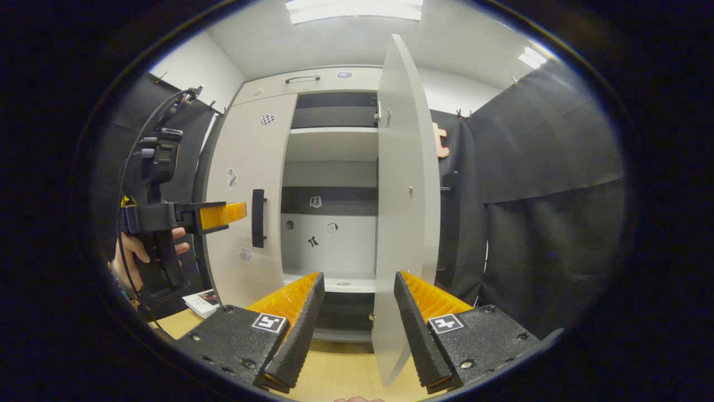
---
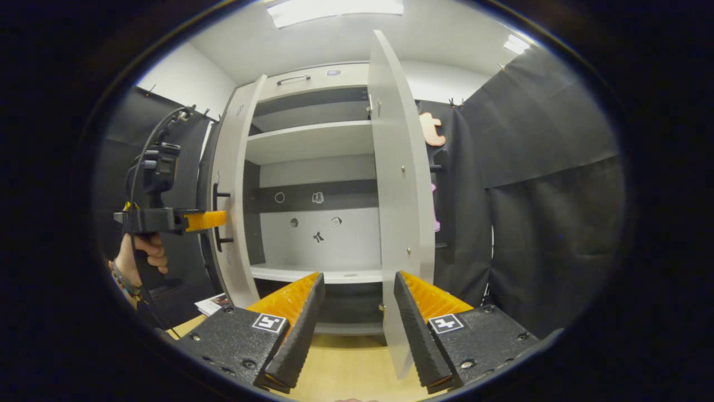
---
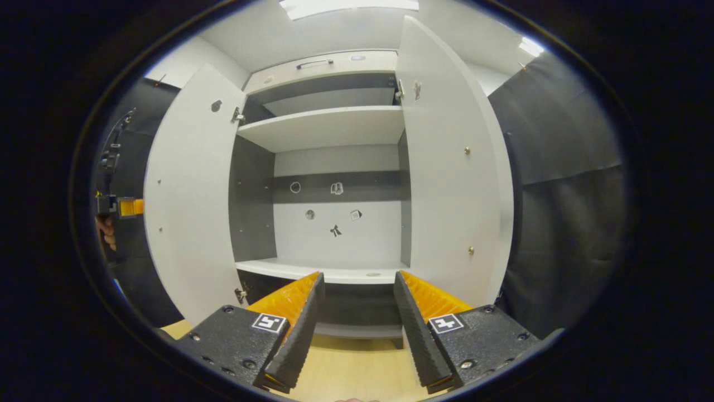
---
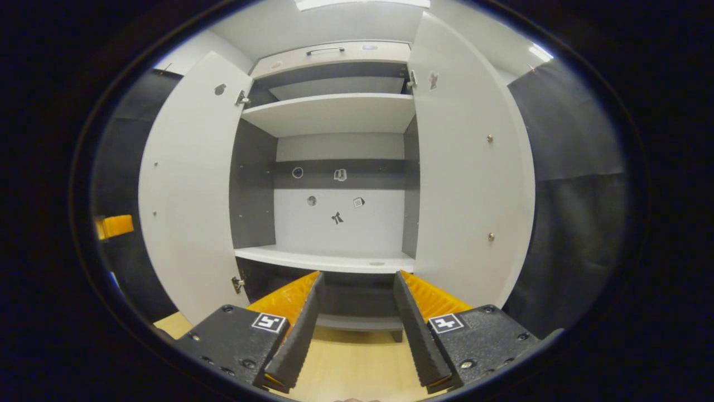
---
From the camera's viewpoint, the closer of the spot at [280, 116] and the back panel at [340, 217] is the spot at [280, 116].
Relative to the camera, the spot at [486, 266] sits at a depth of 0.066 m.
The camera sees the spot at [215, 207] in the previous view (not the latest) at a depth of 0.203 m.
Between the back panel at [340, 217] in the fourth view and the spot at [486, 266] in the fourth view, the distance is 0.314 m.
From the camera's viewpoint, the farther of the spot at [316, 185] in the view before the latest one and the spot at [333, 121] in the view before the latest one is the spot at [316, 185] in the view before the latest one.
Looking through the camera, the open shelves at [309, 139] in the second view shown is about 0.263 m away.
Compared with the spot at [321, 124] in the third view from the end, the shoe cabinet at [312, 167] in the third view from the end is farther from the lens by 0.155 m.
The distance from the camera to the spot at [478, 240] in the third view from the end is 0.511 m.
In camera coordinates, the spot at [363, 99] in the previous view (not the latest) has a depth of 0.279 m.
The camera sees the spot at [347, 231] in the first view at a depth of 0.369 m.
